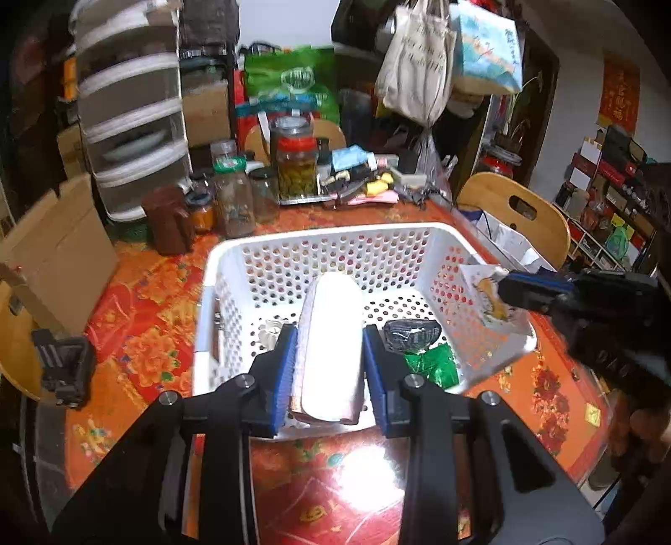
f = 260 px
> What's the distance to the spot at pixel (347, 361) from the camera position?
It's 10 cm away.
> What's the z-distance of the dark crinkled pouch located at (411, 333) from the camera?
29 cm or so.
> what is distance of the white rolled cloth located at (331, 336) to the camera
It's 11 cm away.
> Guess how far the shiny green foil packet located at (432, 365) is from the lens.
27 cm.
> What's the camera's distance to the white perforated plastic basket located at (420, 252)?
I'd say 35 cm.
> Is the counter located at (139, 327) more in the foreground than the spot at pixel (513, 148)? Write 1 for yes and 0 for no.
1
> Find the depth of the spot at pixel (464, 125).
Estimated at 87 cm.
